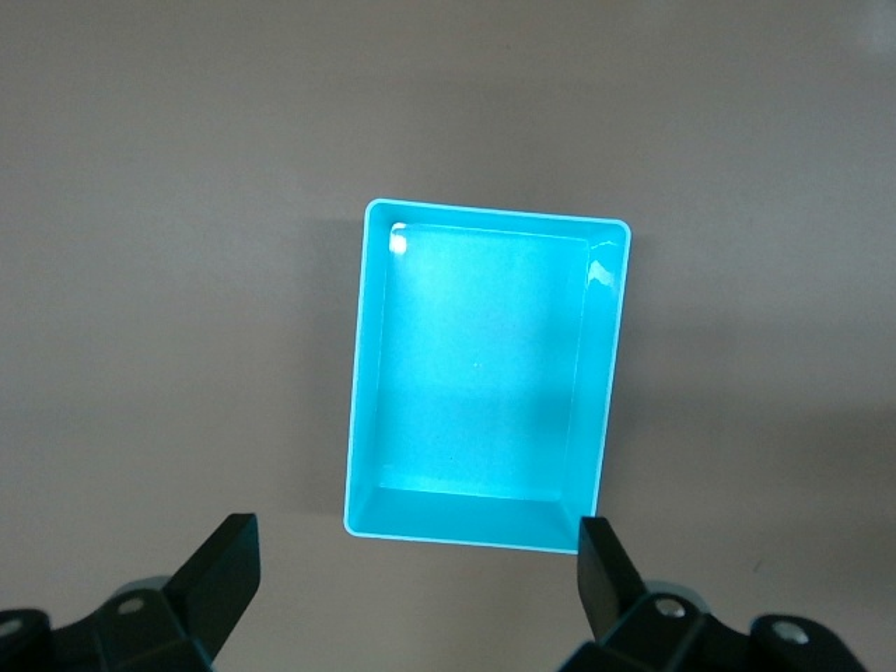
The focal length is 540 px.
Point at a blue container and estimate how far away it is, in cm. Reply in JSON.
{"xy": [490, 308], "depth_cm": 59.7}
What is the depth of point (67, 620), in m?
0.635
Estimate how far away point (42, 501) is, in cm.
61.8
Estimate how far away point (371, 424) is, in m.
0.591
